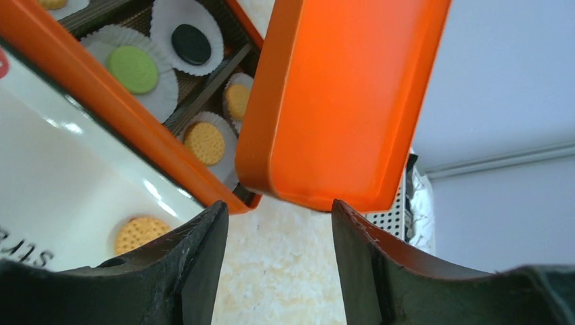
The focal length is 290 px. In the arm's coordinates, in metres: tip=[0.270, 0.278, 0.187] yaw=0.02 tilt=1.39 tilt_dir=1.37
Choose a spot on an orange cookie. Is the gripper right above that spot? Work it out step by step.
Orange cookie: at (144, 228)
Spot straight below the gripper: (128, 240)
Error right in the picture ≈ 0.005 m
Error up in the picture ≈ 0.010 m
Picture right, in the arm's axes = (cos(yaw), sin(yaw)) = (cos(0.02), sin(0.02)) = (1.000, 0.020)
Picture up, in the arm's axes = (-sin(yaw), cos(yaw)) = (-0.020, 1.000)
Move = error right × picture right + error up × picture up = 0.005 × (1.000, 0.020) + 0.010 × (-0.020, 1.000) = (0.005, 0.010) m
Target = tip + move = (0.270, 0.278) + (0.005, 0.010) = (0.275, 0.288) m
Distance to move = √(0.005² + 0.010²) = 0.011 m
Lined up (within 0.02 m)? 0.011 < 0.02, so yes
